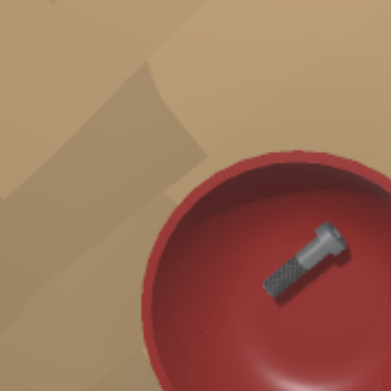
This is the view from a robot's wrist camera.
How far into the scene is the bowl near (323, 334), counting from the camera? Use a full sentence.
In camera coordinates, the bowl near (323, 334) has a depth of 25.1 cm.
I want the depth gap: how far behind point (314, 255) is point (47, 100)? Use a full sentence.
How much farther point (47, 100) is than point (314, 255) from the camera: 3.7 cm.
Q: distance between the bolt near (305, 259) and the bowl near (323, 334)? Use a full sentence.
The Euclidean distance from the bolt near (305, 259) to the bowl near (323, 334) measures 2.5 cm.
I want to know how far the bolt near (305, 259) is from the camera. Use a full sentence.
Measured from the camera, the bolt near (305, 259) is 24.2 cm away.
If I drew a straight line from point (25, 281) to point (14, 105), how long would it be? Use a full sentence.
The 3D distance between point (25, 281) and point (14, 105) comes to 5.6 cm.
